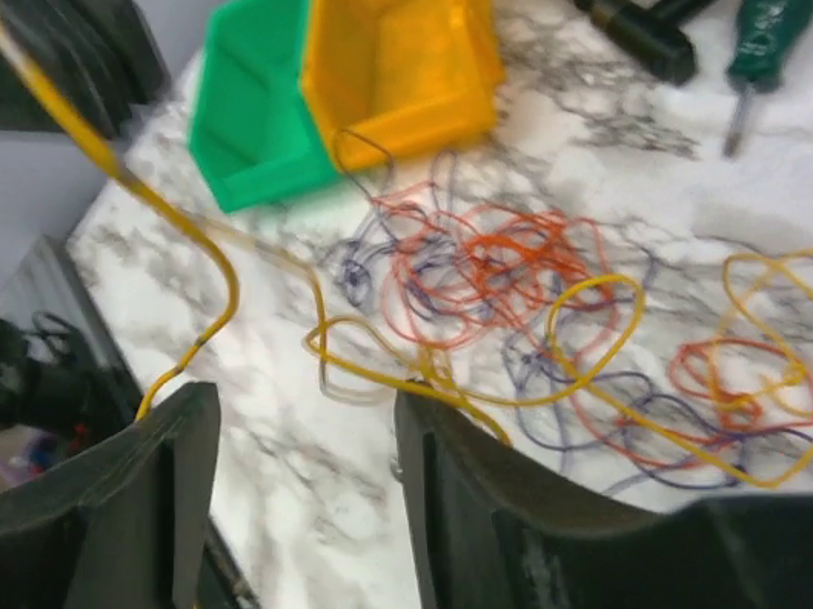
Which way must the camera pan, left or right, for the screwdriver @ (778,5) to leave the frame without ever passing the middle?
A: left
B: right
A
Which way should a virtual pan shift the view, right or left, so that the screwdriver @ (778,5) drifts toward the edge?
A: right
B: left
B
